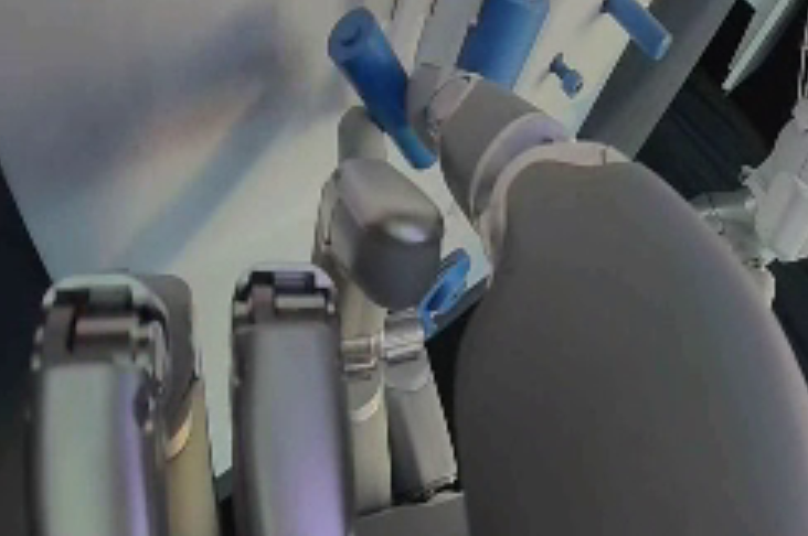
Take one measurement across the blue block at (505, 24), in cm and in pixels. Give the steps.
Actual size ≈ 2.4 cm
Opposite edges: (476, 11), (537, 38)
Apparent size = √((537 − 476)² + (38 − 11)²) = 67 px
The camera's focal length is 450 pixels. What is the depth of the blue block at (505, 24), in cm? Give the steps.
Distance = focal length × actual size ÷ apparent size = 450 × 2.4 ÷ 67 = 16.1 cm
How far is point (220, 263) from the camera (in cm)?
16.7
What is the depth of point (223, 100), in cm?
12.2
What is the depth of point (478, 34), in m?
0.156
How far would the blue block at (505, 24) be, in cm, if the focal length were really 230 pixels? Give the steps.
Distance = focal length × actual size ÷ apparent size = 230 × 2.4 ÷ 67 = 8.2 cm
